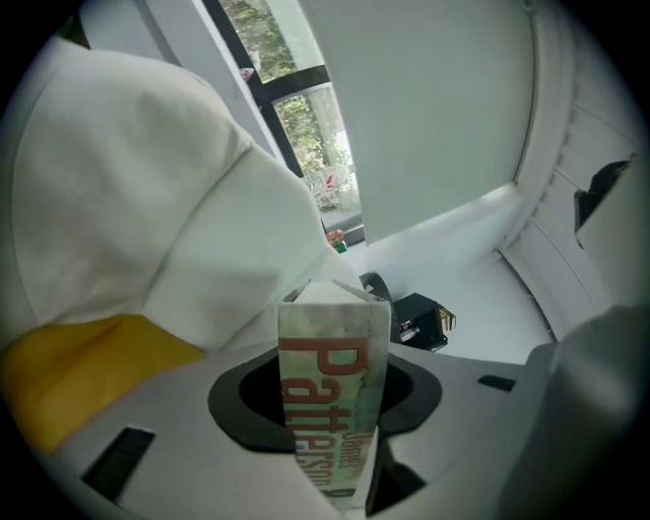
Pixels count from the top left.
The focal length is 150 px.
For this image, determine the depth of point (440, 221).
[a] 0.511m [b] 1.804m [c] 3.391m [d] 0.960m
d
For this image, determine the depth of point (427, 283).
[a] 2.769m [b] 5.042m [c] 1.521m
c
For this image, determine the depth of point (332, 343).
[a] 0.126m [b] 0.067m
b
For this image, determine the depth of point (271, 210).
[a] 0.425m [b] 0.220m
b
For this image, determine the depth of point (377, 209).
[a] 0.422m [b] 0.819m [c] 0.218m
b
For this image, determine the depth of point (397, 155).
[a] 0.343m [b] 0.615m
b
